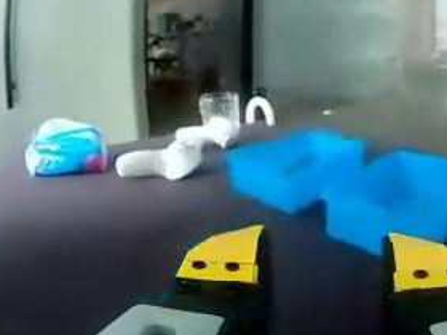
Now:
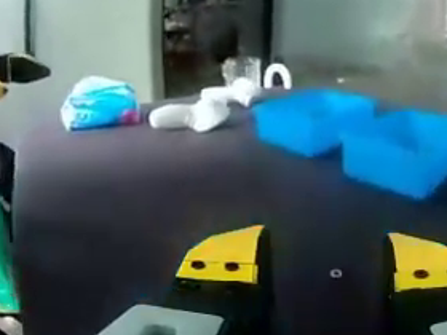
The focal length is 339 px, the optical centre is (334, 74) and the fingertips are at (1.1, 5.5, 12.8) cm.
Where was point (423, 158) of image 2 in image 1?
[421, 211]
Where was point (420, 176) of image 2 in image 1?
[418, 228]
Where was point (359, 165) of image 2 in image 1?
[345, 226]
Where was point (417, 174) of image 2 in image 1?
[414, 227]
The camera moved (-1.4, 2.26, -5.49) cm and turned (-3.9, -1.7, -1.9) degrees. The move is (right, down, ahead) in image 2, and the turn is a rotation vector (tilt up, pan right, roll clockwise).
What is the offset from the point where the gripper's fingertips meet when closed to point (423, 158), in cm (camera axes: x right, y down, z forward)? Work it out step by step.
Same point in image 1: (421, 211)
Lens distortion: too large to triangulate
Depth: about 31.7 cm
Right of the camera: about 8.8 cm
Down from the camera: about 8.3 cm
Offset = (right, down, depth) - fingertips = (8.8, 8.3, 31.7) - (1.1, 5.5, 12.8) = (7.7, 2.8, 18.9) cm
Between the fingers? no
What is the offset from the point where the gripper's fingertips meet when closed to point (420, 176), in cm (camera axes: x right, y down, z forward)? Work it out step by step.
Same point in image 1: (418, 228)
Lens distortion: too large to triangulate
Depth: about 32.1 cm
Right of the camera: about 8.6 cm
Down from the camera: about 10.2 cm
Offset = (right, down, depth) - fingertips = (8.6, 10.2, 32.1) - (1.1, 5.5, 12.8) = (7.5, 4.7, 19.3) cm
Between the fingers? no
